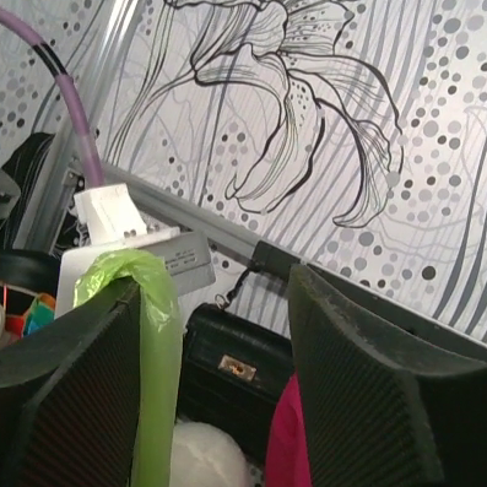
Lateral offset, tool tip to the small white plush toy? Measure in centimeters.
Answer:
The sideways correction needed to align the end effector with the small white plush toy is 0.9 centimeters left.
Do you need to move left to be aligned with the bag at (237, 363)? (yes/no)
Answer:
No.
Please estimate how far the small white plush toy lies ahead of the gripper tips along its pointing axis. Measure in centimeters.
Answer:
The gripper's remaining advance to be level with the small white plush toy is 3.0 centimeters.
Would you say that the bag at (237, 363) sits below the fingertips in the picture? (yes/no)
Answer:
Yes.
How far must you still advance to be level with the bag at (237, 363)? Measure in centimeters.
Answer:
Only counting the approach direction, the bag at (237, 363) is forward of the fingertip plane by 14.3 centimeters.
